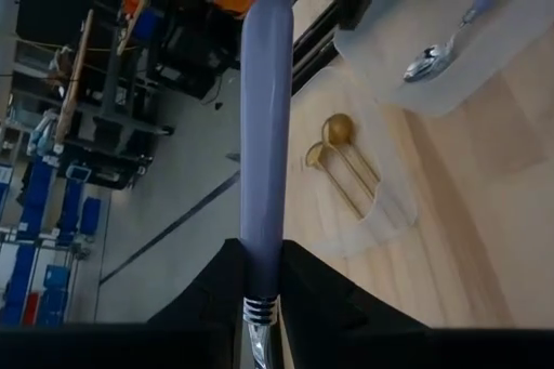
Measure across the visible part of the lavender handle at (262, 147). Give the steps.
Real size ≈ 1.2 cm
Edges: (241, 147), (285, 149)
Apparent size = √((285 - 241)² + (149 - 147)²) = 44 px
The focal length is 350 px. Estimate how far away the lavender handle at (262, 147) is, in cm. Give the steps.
Distance = focal length × real size / apparent size = 350 × 1.2 / 44 = 9.5 cm
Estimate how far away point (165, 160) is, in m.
3.585
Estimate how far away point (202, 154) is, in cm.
285.6
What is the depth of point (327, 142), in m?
0.456
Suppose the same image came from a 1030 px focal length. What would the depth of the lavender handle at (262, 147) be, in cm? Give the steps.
Distance = focal length × real size / apparent size = 1030 × 1.2 / 44 = 28.1 cm
